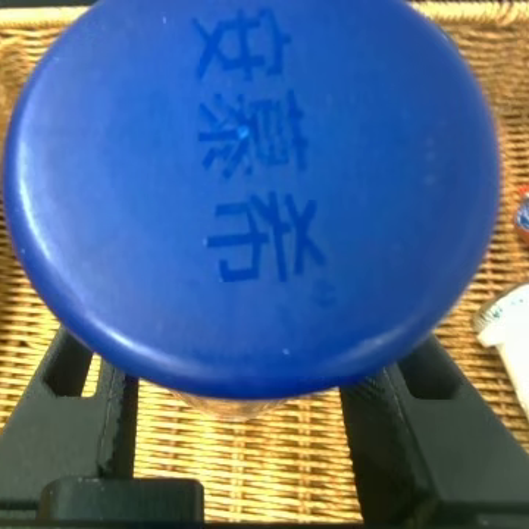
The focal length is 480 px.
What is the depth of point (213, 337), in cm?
5.4
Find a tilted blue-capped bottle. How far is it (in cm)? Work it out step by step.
Location: (252, 191)
Endpoints: (3, 201), (497, 201)
Apparent span = 497 - 3 = 494 px
Physical span ≈ 6.2 cm
Distance from the camera = focal length × physical span / apparent span = 480 × 6.2 / 494 = 6.0 cm
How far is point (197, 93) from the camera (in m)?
0.06
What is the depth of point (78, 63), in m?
0.06
